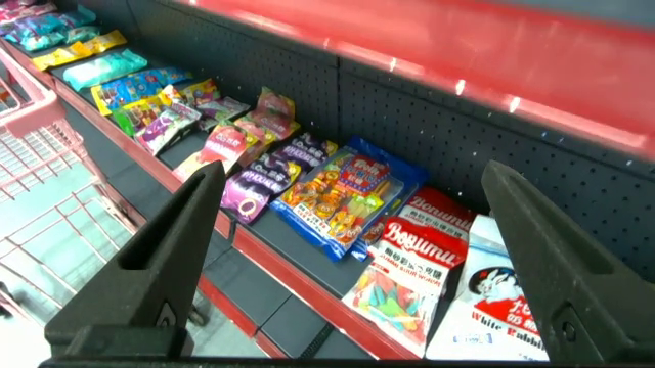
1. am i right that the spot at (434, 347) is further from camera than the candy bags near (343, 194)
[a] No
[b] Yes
a
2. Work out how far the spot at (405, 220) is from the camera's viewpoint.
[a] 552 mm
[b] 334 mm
a
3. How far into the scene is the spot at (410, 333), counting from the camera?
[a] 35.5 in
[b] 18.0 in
b
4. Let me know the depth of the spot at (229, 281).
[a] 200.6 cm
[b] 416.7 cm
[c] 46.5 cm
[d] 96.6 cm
d
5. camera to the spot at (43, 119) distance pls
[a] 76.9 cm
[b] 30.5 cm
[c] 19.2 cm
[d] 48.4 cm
d
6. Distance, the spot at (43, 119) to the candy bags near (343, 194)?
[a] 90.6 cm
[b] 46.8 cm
b
